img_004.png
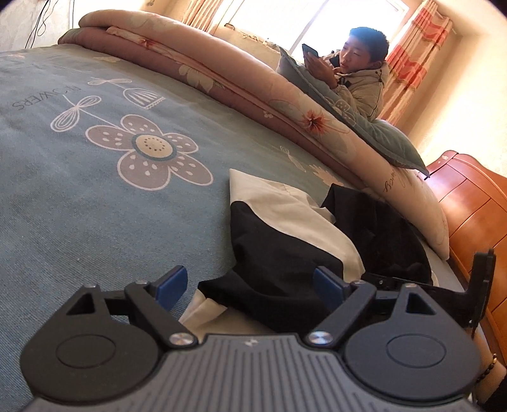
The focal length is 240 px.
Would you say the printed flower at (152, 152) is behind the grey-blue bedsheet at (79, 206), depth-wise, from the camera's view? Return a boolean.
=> true
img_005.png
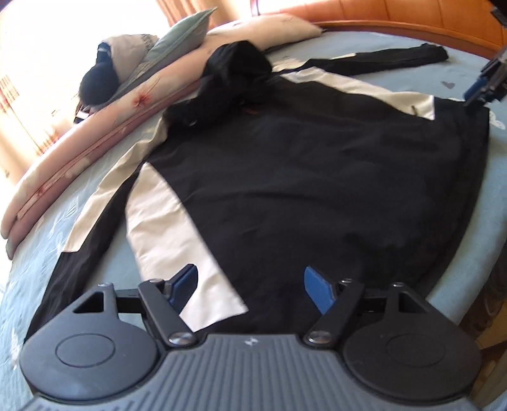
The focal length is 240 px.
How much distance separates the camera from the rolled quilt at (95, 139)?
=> 75.3 cm
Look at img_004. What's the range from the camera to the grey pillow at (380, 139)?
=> 70.6 cm
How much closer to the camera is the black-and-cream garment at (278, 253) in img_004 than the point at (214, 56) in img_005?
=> 25.2 cm
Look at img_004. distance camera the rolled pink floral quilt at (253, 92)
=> 64.8 cm
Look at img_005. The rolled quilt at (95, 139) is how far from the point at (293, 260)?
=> 91.4 cm
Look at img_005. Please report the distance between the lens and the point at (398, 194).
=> 21.6 cm
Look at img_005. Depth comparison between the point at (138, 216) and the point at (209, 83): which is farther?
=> the point at (209, 83)
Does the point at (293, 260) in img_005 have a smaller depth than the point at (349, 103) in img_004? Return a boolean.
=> true
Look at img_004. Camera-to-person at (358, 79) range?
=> 77.9 cm
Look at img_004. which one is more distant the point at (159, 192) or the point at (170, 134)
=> the point at (170, 134)
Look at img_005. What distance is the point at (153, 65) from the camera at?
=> 75.1 cm
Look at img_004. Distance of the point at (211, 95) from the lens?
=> 66.1 cm
